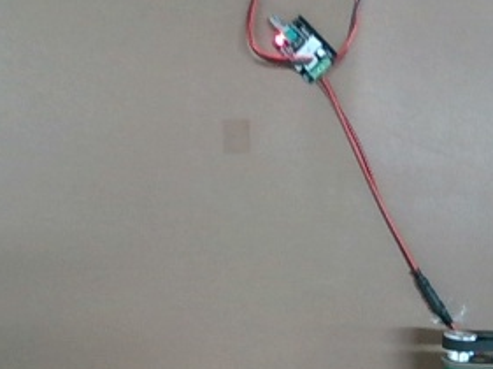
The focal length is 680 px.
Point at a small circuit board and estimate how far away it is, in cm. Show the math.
Location: (299, 43)
Endpoints: (276, 18), (325, 71)
Size in pixels = sqrt((325 - 276)^2 + (71 - 18)^2) = 72 px
Physical size: about 6.3 cm
Distance = focal length * physical size / size in pixels = 680 * 6.3 / 72 = 59.5 cm
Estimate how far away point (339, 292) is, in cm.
61.6
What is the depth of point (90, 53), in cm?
58.3
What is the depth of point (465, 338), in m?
0.56
